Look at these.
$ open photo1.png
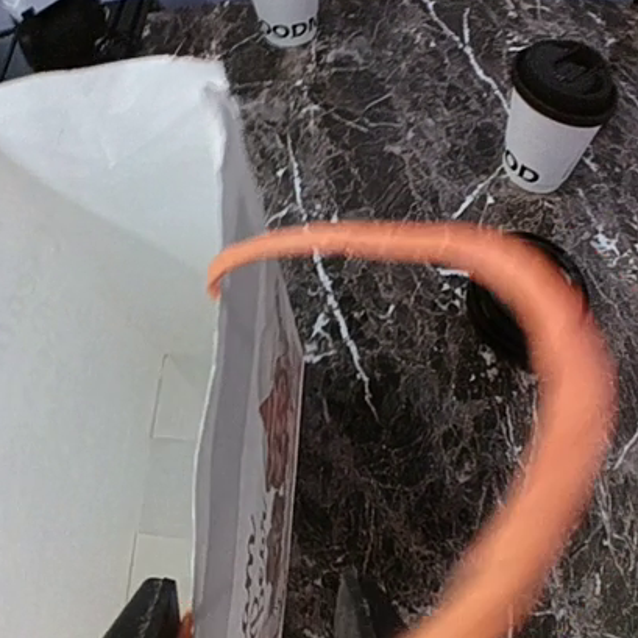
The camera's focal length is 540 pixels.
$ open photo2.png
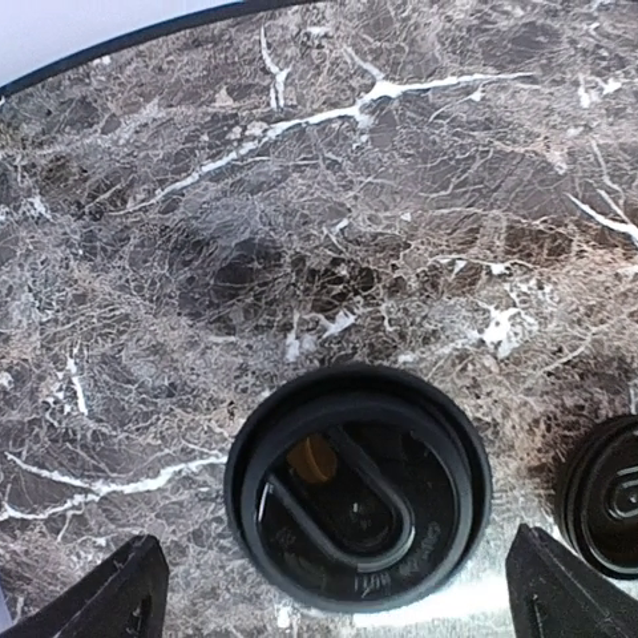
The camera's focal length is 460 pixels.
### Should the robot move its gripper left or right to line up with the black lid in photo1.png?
right

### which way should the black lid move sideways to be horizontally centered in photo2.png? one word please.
left

